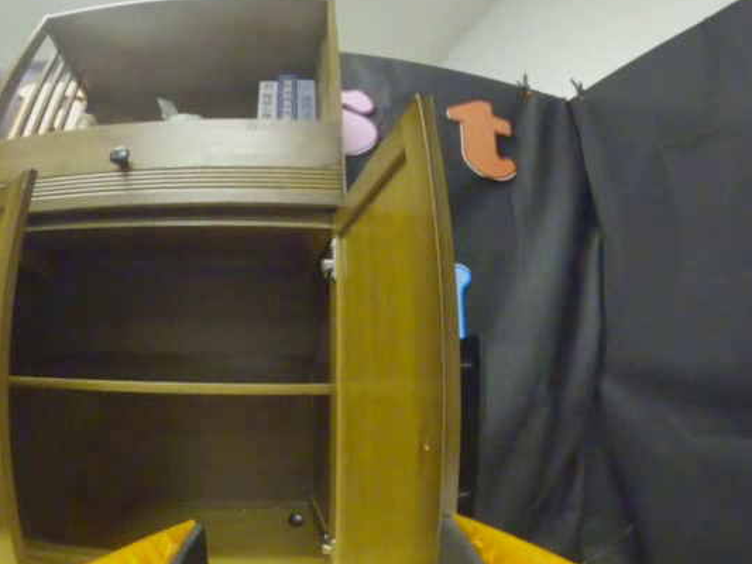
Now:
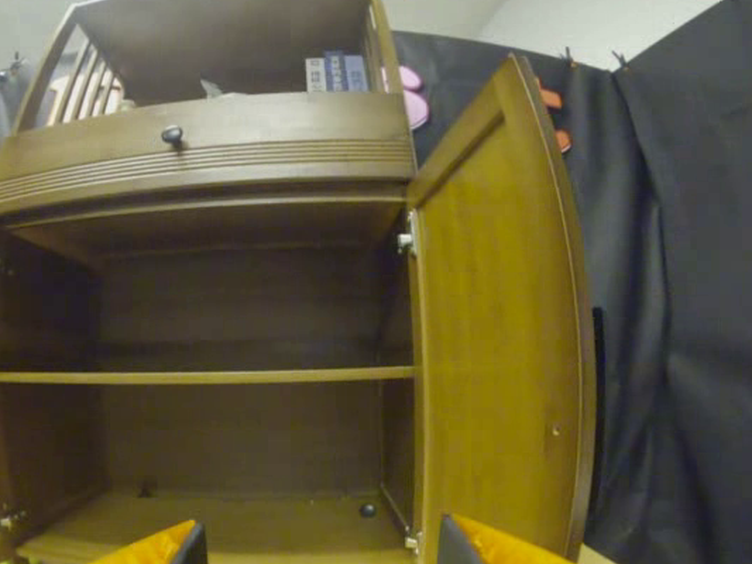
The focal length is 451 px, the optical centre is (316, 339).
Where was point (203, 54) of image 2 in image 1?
[166, 70]
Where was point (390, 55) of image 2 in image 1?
[336, 82]
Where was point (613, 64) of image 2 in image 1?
[569, 92]
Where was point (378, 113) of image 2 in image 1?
[315, 142]
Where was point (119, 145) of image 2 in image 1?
[71, 162]
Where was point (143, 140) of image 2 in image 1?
[93, 158]
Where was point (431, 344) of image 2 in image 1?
[343, 364]
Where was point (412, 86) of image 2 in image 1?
[364, 111]
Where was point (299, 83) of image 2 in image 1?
[251, 106]
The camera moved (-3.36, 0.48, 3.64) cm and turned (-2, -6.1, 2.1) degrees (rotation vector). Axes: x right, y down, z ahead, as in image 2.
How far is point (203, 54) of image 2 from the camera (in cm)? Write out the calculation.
Same point in image 1: (166, 70)
Lens distortion: too large to triangulate
Depth by eye: about 74.1 cm
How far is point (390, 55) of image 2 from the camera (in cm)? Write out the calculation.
Same point in image 1: (336, 82)
Lens distortion: too large to triangulate
Depth by eye: about 52.2 cm
